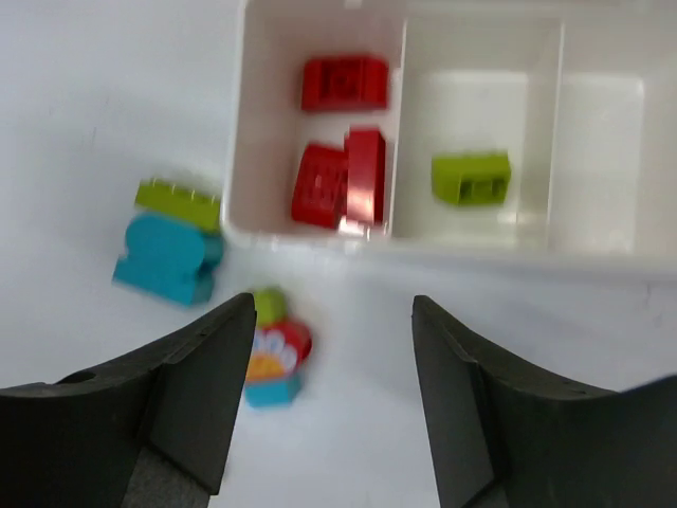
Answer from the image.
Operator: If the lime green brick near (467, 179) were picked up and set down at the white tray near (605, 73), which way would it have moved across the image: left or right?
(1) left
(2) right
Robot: (2)
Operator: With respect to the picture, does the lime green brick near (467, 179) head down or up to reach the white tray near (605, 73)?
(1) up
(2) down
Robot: (1)
